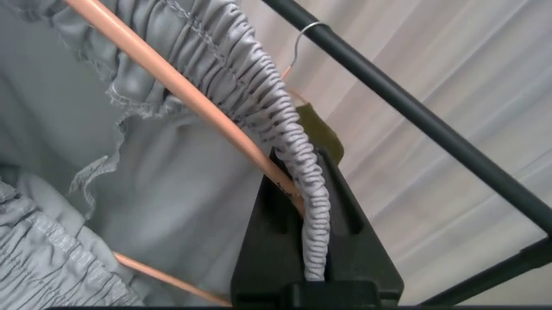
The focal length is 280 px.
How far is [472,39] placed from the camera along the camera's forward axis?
0.802 m

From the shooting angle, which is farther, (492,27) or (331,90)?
(331,90)

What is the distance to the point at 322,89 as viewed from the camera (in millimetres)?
1034

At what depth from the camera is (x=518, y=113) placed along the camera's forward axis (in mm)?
821

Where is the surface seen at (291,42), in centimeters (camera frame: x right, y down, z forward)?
(6.7, -40.8, 101.7)

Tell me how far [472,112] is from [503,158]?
7.18 inches

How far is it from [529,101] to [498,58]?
0.158 metres

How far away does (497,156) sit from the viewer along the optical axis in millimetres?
877

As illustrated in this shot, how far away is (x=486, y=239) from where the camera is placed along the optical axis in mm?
980

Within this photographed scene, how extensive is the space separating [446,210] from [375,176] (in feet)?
0.911

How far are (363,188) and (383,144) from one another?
7.72 inches

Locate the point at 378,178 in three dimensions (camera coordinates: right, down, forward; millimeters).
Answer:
(399, 95, 1056)

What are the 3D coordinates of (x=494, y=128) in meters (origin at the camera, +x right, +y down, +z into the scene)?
(0.694, -0.078, 0.858)

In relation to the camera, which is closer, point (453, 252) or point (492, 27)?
point (492, 27)

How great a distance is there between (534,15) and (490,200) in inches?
22.27

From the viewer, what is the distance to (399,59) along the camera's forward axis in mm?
896

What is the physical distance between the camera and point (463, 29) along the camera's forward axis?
803mm

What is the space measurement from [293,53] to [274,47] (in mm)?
79

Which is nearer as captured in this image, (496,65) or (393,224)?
(496,65)

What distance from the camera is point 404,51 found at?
0.882 metres

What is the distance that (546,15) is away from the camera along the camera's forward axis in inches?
28.31
